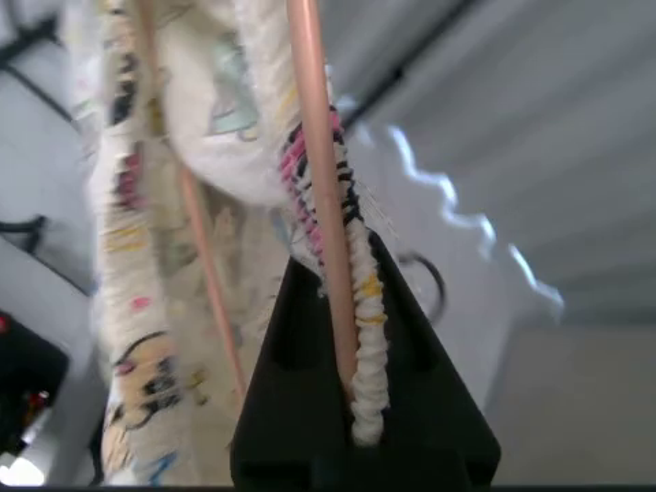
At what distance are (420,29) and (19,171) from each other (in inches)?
40.72

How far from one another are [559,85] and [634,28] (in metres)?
0.179

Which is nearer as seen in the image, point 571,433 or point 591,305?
point 571,433

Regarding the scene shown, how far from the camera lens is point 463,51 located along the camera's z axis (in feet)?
3.629

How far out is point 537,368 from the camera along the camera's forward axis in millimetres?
1399

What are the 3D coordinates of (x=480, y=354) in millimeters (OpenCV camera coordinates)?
(495, 354, 1475)

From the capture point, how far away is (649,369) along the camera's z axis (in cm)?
117.7

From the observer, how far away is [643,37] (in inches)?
37.19

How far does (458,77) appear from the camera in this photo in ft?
3.882

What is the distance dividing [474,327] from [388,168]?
1.955 feet

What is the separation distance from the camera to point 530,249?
1.576 m

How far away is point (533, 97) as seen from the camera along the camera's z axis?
114.2cm

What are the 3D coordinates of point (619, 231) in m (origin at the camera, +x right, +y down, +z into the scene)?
(0.856, -0.043, 1.351)

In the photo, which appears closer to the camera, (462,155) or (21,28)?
(21,28)

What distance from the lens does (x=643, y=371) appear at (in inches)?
46.75

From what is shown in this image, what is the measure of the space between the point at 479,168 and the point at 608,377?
26.95 inches

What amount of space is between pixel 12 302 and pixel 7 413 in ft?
0.604

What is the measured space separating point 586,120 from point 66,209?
1287 mm

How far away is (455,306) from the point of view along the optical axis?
1.474m

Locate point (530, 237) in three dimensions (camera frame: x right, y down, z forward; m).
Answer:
(0.682, -0.031, 1.534)

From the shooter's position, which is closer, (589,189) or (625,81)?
(625,81)
